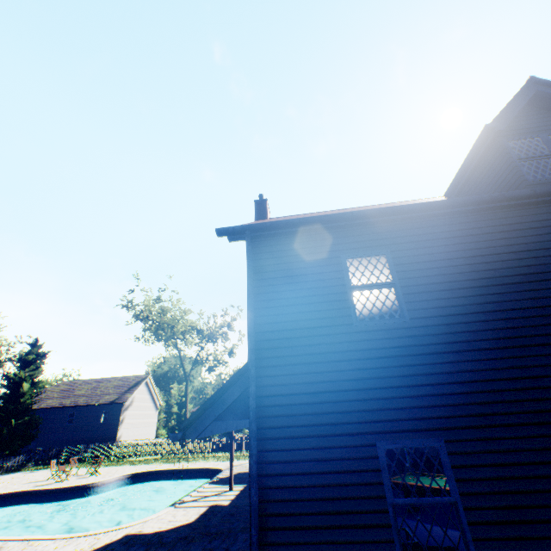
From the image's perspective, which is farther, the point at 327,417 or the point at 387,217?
the point at 387,217

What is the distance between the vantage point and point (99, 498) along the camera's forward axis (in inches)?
664

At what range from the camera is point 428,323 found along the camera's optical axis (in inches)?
203

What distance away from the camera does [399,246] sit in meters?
5.93

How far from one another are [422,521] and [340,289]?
7963 millimetres

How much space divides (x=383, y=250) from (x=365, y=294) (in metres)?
4.23

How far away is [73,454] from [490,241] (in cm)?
4091

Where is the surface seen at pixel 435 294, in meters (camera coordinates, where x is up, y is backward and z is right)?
(-0.38, -5.37, 3.11)

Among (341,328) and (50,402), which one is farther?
(50,402)

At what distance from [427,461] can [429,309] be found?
36.0ft

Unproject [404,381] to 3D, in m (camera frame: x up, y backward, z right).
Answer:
(-1.84, -4.77, 2.23)

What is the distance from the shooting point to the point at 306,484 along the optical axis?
431 cm

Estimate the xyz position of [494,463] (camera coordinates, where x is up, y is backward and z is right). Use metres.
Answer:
(-2.82, -4.13, 3.29)

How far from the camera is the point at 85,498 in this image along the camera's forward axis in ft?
53.5

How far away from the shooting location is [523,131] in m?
7.17

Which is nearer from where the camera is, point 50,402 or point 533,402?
point 533,402

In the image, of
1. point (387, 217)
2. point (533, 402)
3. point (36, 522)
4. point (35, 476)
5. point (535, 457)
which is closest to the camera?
point (535, 457)

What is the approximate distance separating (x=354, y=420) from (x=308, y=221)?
12.9 feet

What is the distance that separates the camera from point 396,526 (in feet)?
13.1

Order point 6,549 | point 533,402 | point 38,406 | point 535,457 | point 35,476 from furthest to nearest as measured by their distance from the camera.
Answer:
point 38,406
point 35,476
point 6,549
point 533,402
point 535,457

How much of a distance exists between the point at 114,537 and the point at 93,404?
3935 cm

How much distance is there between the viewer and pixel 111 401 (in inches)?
1560

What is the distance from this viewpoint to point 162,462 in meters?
23.7
